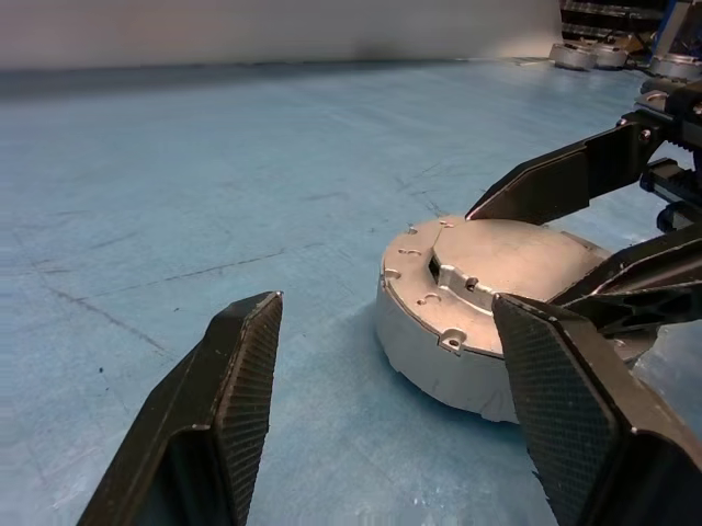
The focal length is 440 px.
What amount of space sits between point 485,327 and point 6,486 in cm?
14.2

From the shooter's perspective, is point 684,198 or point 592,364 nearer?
point 592,364

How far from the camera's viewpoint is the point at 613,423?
6.2 cm

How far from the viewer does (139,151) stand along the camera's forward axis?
11.94 inches

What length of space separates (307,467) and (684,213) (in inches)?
6.39

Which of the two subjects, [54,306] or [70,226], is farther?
[70,226]

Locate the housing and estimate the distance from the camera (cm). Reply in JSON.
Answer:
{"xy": [483, 319], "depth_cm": 14.0}

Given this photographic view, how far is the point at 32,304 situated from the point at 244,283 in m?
0.083

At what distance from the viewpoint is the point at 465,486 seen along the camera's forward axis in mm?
127

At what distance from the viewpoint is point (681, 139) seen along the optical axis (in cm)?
15.2

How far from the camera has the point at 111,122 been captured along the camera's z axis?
346 millimetres

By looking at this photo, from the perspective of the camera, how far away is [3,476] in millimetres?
116

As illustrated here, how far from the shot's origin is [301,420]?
139mm

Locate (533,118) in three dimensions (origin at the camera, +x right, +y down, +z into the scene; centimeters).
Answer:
(21.1, -17.1, 49.9)

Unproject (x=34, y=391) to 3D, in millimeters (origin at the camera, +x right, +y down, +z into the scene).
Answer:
(-103, 41, 138)

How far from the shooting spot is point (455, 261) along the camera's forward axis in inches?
6.03

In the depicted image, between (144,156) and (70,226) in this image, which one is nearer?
(70,226)

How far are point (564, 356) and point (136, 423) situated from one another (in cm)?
7.0
